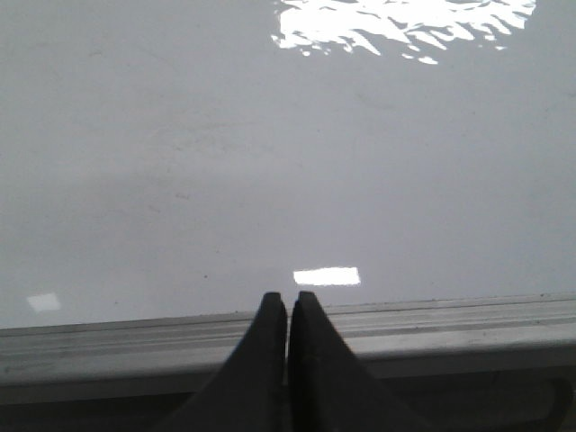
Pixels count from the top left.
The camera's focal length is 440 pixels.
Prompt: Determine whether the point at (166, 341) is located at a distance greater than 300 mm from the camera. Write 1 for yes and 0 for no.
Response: 0

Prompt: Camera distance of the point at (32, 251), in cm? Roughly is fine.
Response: 17 cm.

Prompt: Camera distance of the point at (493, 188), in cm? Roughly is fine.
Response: 19 cm.

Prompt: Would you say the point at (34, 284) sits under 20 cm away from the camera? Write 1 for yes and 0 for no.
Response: 1

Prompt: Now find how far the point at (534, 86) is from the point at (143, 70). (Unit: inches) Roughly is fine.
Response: 7 in.

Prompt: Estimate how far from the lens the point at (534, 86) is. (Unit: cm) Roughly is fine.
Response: 20 cm.

